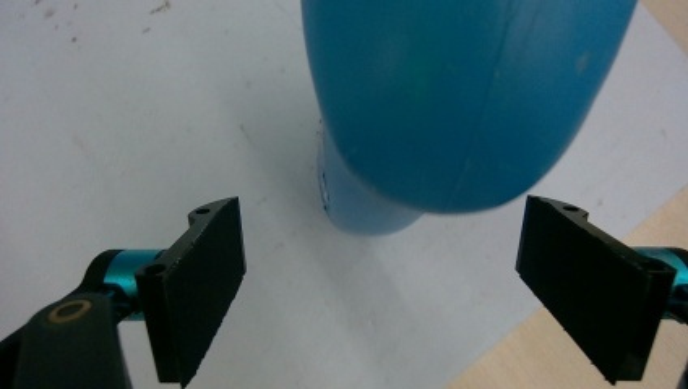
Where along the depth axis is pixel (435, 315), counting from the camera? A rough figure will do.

Somewhere near 0.20m.

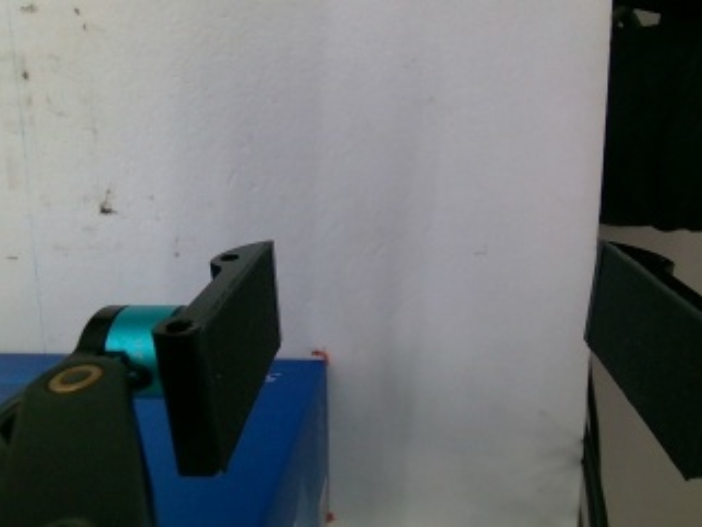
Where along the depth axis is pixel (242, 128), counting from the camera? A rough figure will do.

Somewhere near 0.25m.

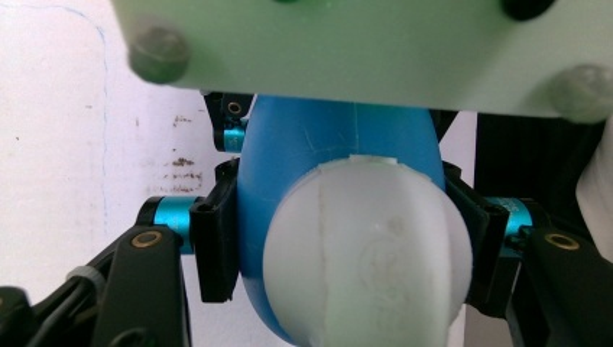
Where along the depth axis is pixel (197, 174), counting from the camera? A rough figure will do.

Somewhere near 0.25m.

